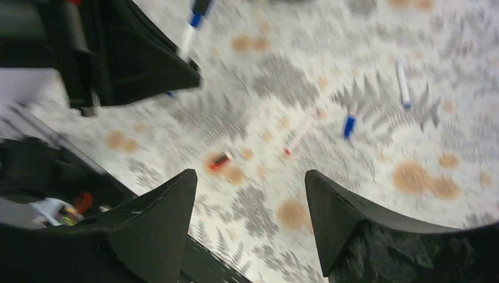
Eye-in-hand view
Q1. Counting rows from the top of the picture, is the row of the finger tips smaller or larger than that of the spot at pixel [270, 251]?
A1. smaller

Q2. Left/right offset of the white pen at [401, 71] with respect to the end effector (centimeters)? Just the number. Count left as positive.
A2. -23.5

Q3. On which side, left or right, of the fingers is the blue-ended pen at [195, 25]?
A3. left

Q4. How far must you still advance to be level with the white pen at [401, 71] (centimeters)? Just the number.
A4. 26.1

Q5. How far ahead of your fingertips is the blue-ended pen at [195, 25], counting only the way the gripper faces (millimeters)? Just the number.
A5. 118

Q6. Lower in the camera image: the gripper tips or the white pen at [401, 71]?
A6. the gripper tips

